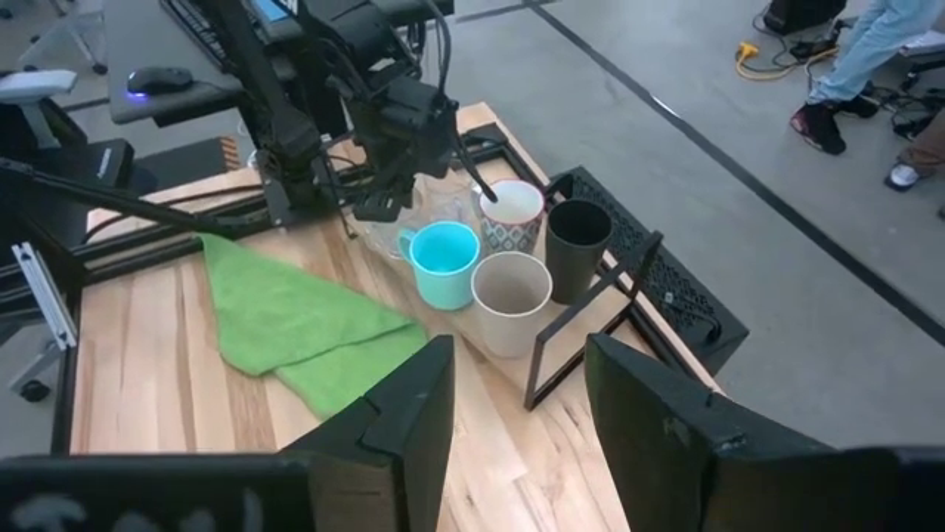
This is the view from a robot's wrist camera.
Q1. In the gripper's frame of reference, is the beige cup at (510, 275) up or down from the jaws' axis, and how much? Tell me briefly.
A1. Move 14.7 centimeters down.

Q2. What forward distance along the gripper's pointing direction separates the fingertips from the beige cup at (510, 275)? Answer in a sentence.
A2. In the gripper's forward direction, the gap from the tips to the beige cup at (510, 275) measures 42.0 centimeters.

